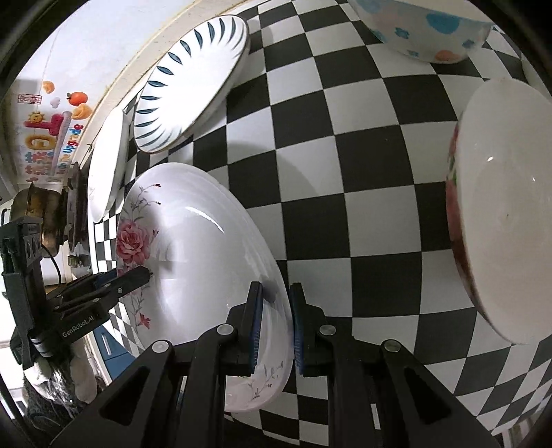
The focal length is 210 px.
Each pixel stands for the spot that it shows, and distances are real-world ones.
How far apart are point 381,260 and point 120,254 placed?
236 mm

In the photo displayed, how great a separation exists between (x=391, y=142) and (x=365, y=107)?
3.0 cm

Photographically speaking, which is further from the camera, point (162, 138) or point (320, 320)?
point (162, 138)

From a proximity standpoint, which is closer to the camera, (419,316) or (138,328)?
(419,316)

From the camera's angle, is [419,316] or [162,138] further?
[162,138]

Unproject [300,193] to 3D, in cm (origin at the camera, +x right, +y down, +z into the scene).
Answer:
(1.6, -2.7, 13.6)

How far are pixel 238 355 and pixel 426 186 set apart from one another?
127 millimetres

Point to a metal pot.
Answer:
[31,214]

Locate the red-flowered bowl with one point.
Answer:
(503,210)

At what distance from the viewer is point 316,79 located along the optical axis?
0.12 meters

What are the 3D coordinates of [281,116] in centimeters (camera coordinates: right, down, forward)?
(0.5, -8.7, 14.0)

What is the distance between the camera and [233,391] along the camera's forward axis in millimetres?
128

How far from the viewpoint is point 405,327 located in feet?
0.35

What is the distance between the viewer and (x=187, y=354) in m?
0.07

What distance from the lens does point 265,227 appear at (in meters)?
0.15

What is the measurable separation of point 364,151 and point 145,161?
0.26 m

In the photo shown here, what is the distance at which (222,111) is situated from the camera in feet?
0.55

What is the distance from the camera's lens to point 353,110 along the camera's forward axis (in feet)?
0.38

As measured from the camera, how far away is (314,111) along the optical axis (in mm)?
128
